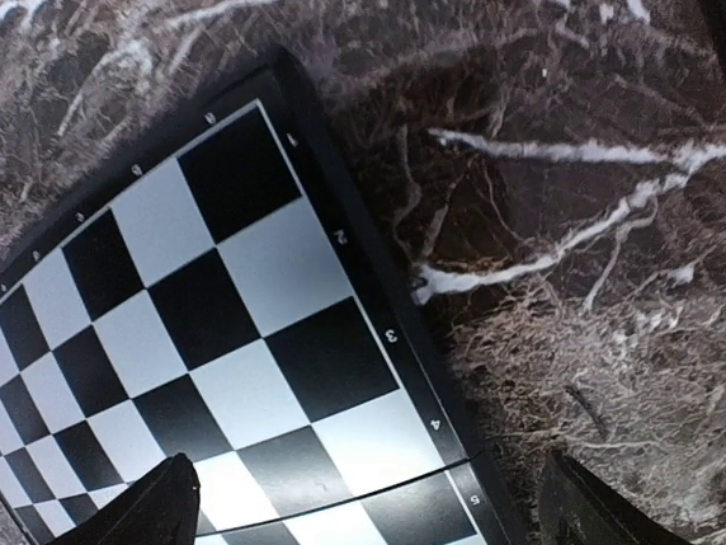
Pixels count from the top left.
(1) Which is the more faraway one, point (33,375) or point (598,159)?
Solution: point (33,375)
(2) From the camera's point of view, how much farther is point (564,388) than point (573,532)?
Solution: about 57 millimeters
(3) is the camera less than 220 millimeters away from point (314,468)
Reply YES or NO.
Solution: YES
